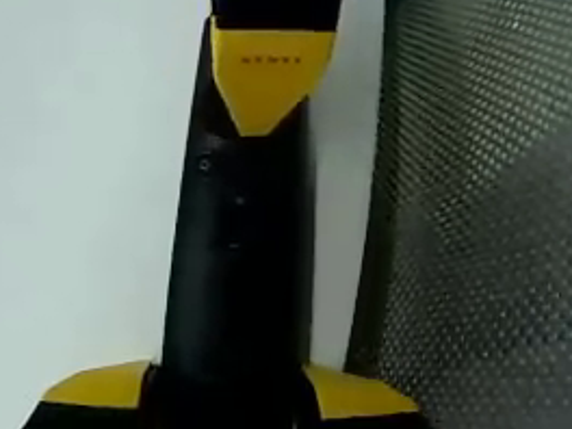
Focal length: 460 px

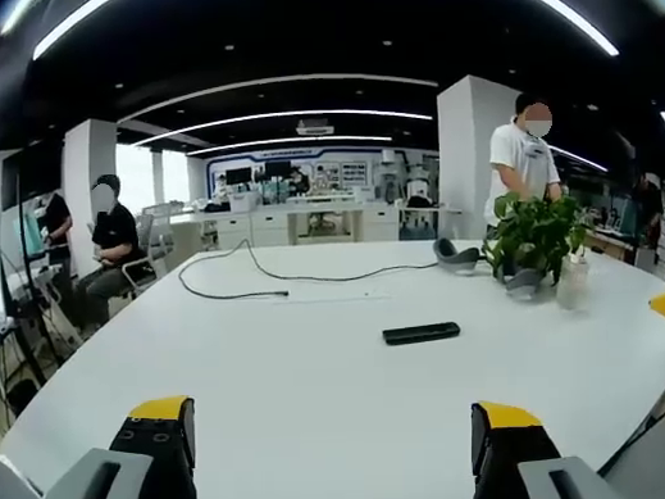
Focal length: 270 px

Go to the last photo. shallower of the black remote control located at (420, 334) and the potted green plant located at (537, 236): The black remote control.
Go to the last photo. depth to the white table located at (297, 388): 34.8cm.
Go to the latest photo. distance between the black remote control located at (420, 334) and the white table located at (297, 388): 24.4cm.
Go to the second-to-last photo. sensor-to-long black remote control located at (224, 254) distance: 12.8cm.
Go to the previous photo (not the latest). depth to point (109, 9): 17.5cm.
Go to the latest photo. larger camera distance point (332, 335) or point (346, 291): Point (346, 291).
